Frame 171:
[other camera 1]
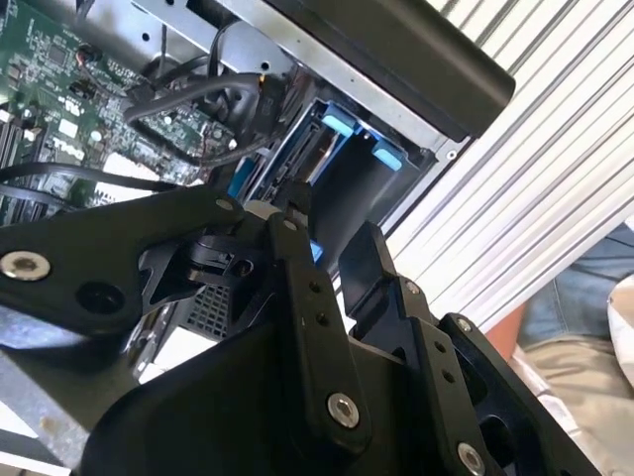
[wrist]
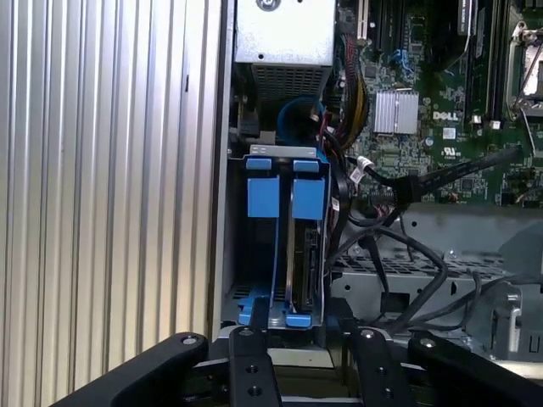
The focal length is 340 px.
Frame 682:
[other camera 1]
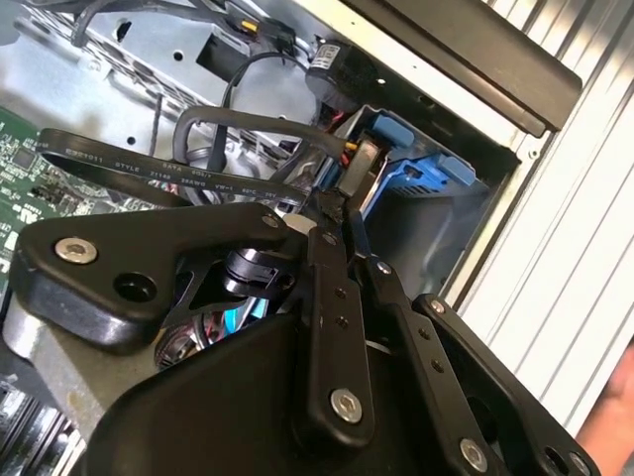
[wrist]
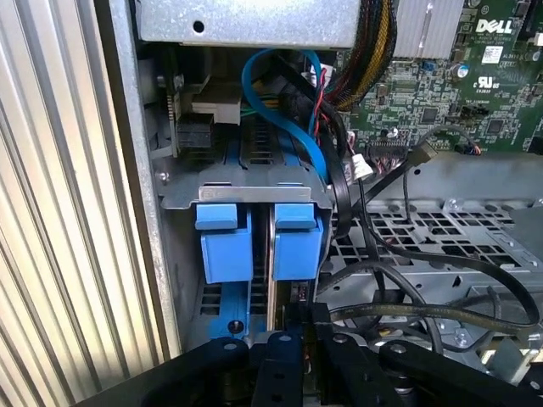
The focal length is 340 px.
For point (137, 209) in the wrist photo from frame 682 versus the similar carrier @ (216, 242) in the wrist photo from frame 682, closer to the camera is point (137, 209) in the wrist photo from frame 682.
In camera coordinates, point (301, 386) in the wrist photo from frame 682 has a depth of 8 cm.
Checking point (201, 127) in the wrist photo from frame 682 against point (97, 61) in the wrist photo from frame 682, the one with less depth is point (201, 127) in the wrist photo from frame 682.
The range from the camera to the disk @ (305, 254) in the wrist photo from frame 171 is 23 cm.
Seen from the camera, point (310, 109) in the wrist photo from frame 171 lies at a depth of 29 cm.
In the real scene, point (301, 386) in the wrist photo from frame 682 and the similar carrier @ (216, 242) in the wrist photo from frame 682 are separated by 7 cm, point to point.
